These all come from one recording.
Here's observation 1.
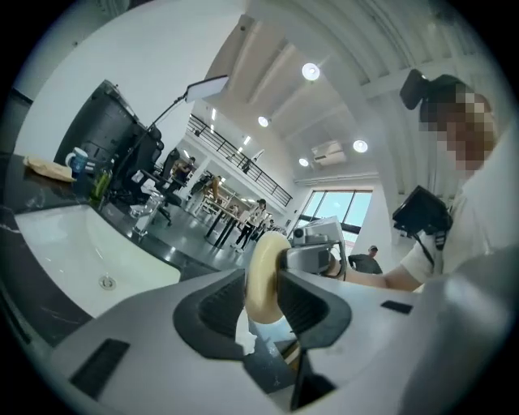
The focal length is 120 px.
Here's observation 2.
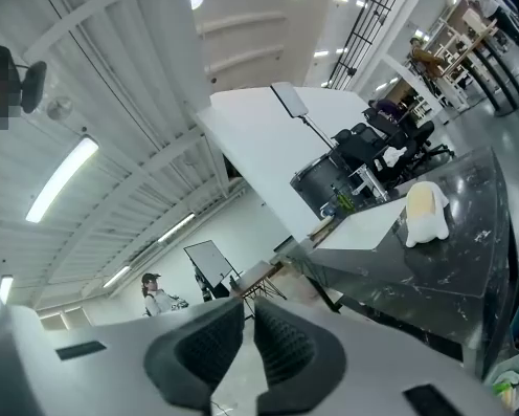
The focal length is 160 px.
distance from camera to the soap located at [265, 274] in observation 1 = 0.10 metres
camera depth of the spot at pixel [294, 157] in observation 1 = 6.93 metres
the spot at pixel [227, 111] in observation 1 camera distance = 5.14 metres
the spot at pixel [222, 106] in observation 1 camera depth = 4.98 metres
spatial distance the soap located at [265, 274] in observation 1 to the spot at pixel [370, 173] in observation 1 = 6.15 metres
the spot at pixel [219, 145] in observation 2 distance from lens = 1.89 metres
